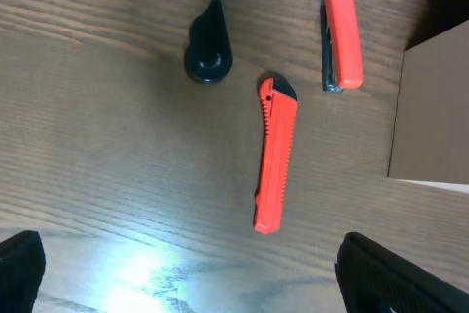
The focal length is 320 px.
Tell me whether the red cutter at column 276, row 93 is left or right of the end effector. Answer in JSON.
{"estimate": "right"}
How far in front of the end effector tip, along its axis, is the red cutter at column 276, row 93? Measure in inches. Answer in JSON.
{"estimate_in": 9}
